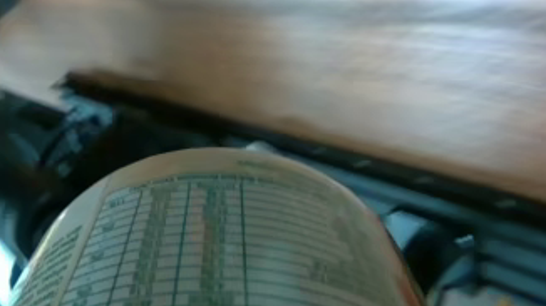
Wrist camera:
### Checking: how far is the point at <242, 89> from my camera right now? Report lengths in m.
0.349

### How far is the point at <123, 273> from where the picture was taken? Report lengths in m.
0.064

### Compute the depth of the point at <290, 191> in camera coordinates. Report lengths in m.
0.083

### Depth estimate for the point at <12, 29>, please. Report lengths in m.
0.537

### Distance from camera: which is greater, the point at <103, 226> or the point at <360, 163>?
point at <360, 163>

